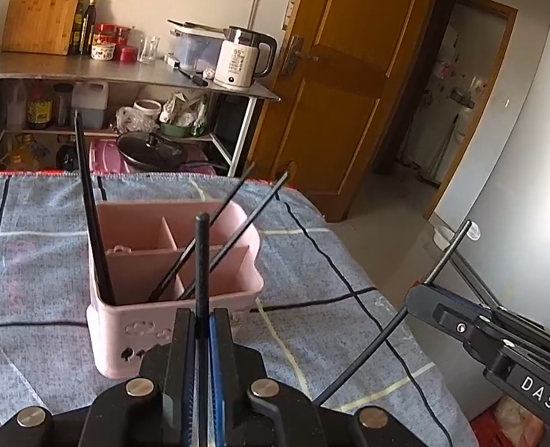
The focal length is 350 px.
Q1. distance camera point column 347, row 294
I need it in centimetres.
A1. Maybe 51.5 centimetres.

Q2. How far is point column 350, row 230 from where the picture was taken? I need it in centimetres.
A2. 220.8 centimetres or so.

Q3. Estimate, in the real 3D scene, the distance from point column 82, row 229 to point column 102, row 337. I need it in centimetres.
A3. About 22.5 centimetres.

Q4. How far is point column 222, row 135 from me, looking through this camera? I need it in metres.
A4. About 1.641 metres from the camera.

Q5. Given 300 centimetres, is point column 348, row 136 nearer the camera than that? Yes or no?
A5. yes

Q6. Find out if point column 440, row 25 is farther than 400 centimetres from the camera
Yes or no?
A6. no

